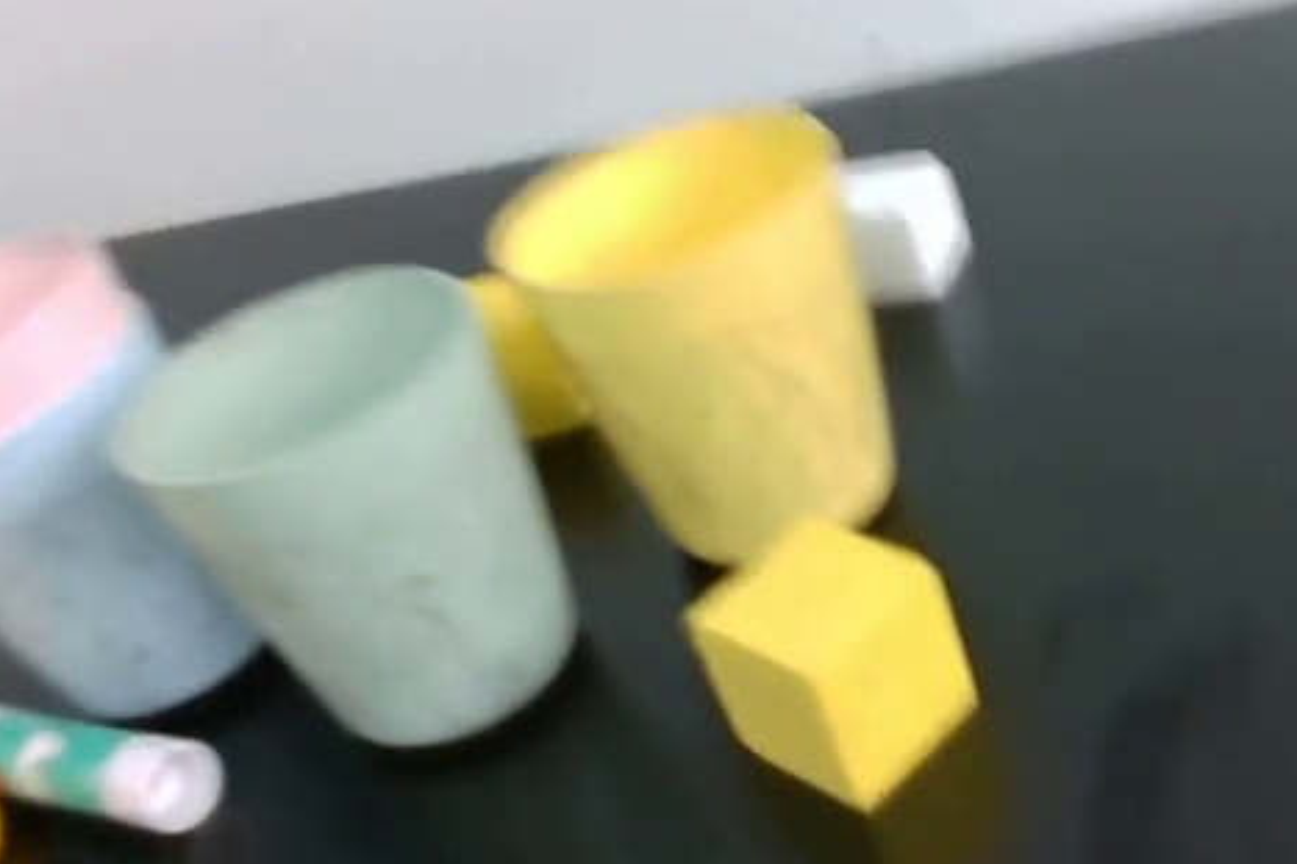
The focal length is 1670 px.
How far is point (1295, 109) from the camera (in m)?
0.476
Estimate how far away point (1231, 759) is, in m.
0.293
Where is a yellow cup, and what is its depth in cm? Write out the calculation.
Position in the image: (748, 365)
Opposite edges: (580, 383), (863, 293)
Size in the image = sqrt((863 - 580)^2 + (383 - 293)^2) = 297 px
Real size ≈ 6.3 cm
Distance from the camera = focal length * real size / size in the image = 1670 * 6.3 / 297 = 35.4 cm
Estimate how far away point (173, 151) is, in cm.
64.6
